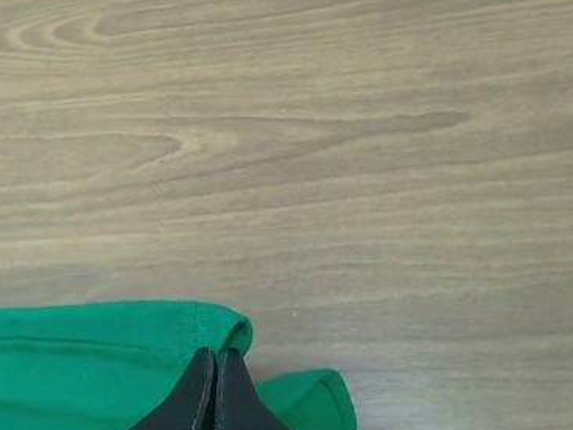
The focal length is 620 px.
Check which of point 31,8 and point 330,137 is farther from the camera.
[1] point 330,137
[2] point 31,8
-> 2
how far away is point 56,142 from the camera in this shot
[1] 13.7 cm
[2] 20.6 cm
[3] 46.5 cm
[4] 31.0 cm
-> 4
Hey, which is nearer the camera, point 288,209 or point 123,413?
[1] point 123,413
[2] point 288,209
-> 1
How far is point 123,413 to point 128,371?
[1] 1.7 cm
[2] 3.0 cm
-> 1
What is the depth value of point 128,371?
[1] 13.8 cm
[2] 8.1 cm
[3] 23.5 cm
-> 3
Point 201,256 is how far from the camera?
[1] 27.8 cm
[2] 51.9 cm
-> 1
